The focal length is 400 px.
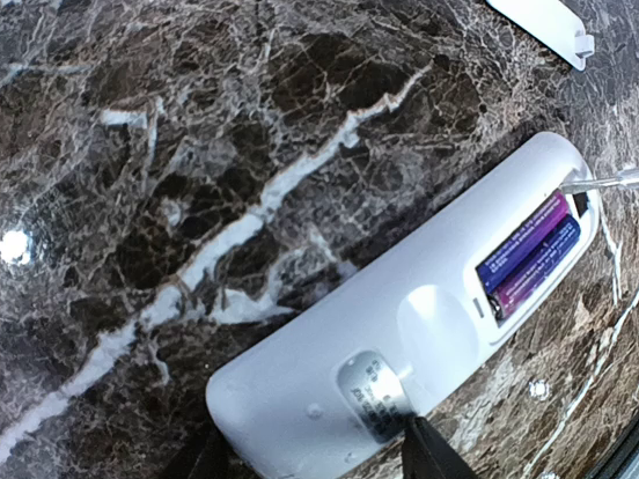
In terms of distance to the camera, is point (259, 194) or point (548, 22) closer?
point (259, 194)

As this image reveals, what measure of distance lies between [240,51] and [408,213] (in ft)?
0.206

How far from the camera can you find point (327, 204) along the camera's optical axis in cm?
10.1

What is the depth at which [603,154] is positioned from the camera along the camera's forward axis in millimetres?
147

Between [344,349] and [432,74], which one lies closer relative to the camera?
[344,349]

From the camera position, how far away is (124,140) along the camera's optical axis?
0.270 feet

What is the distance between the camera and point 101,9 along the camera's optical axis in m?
0.076

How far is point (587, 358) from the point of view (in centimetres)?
15.5

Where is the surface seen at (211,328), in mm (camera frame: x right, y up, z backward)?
(-26, -22, -93)

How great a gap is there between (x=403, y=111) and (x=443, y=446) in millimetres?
87

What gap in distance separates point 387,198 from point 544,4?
11.1 centimetres

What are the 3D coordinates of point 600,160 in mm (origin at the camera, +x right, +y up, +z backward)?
(127, 34, -146)

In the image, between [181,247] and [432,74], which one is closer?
[181,247]

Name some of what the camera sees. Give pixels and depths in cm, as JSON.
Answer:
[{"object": "white remote control", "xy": [409, 343], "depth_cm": 9.0}]

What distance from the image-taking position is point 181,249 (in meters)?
0.089

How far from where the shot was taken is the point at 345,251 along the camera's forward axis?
104 mm

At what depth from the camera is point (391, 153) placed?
107 millimetres

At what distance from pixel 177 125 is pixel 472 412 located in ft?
0.436
